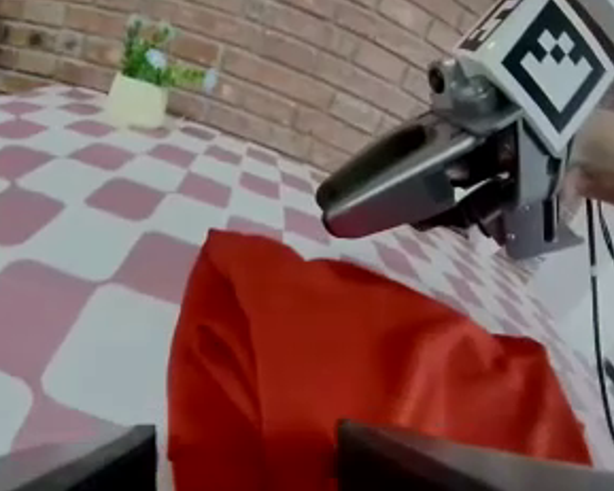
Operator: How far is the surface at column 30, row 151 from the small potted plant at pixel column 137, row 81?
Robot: That's roughly 23.1 cm.
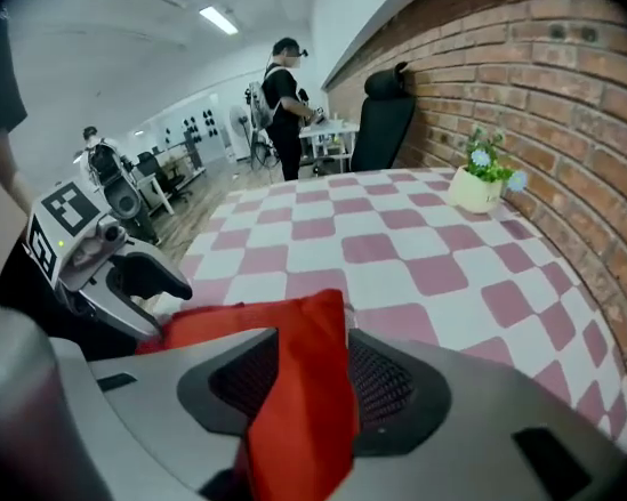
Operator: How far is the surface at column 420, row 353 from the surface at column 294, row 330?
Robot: That's roughly 13.8 cm.
